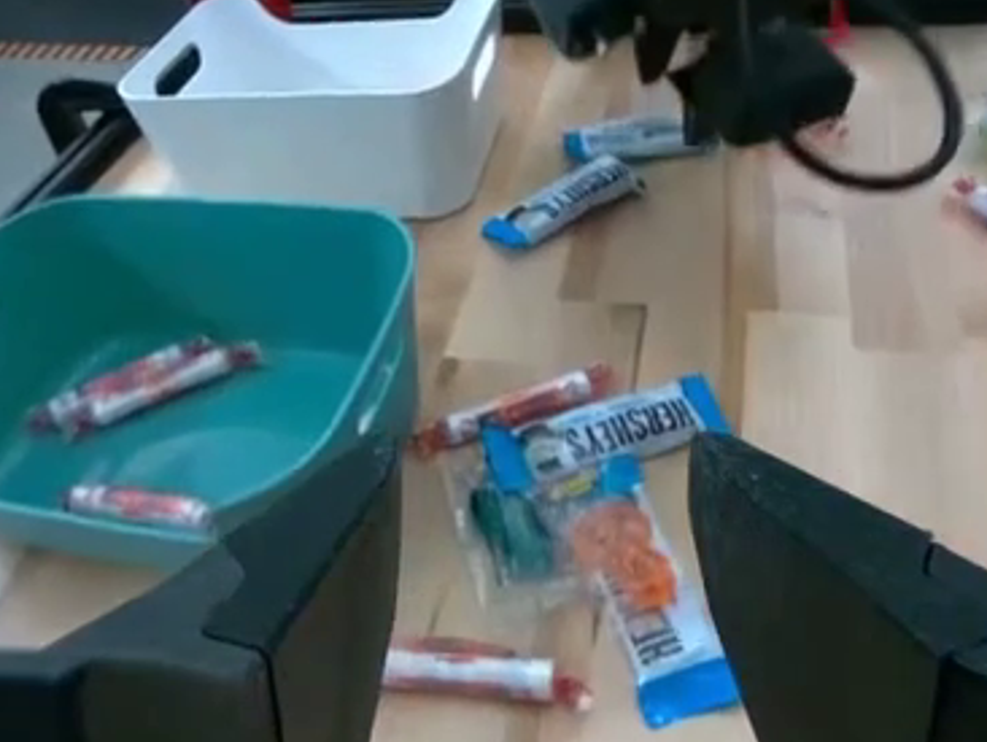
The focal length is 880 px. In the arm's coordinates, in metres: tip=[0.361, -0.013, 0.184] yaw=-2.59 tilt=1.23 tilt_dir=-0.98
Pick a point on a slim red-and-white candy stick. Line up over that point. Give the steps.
Slim red-and-white candy stick: pixel (440, 667)
Going straight down, the gripper lands: below the picture
Error right in the picture ~ -0.040 m
Error up in the picture ~ 0.072 m
Picture right, in the arm's axes = (cos(yaw), sin(yaw)) = (cos(-2.59), sin(-2.59)) = (-0.852, -0.524)
Picture up, in the arm's axes = (-sin(yaw), cos(yaw)) = (0.524, -0.852)
Move = error right * picture right + error up * picture up = -0.040 * (-0.852, -0.524) + 0.072 * (0.524, -0.852) = (0.072, -0.040) m
Target = tip + move = (0.361, -0.013) + (0.072, -0.040) = (0.433, -0.053) m
Length of the move = sqrt(0.072**2 + (-0.040)**2) = 0.082 m
Lined up already (within 0.02 m)? 0.082 >= 0.02, so no
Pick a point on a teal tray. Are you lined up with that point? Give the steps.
Teal tray: pixel (111, 276)
Going straight down, the gripper lands: below the picture
Error right in the picture ~ -0.196 m
Error up in the picture ~ 0.253 m
Picture right, in the arm's axes = (cos(yaw), sin(yaw)) = (cos(-2.59), sin(-2.59)) = (-0.852, -0.524)
Picture up, in the arm's axes = (-sin(yaw), cos(yaw)) = (0.524, -0.852)
Move = error right * picture right + error up * picture up = -0.196 * (-0.852, -0.524) + 0.253 * (0.524, -0.852) = (0.300, -0.113) m
Target = tip + move = (0.361, -0.013) + (0.300, -0.113) = (0.661, -0.126) m
Length of the move = sqrt(0.300**2 + (-0.113)**2) = 0.321 m
Lined up (within 0.02 m)? 0.321 >= 0.02, so no
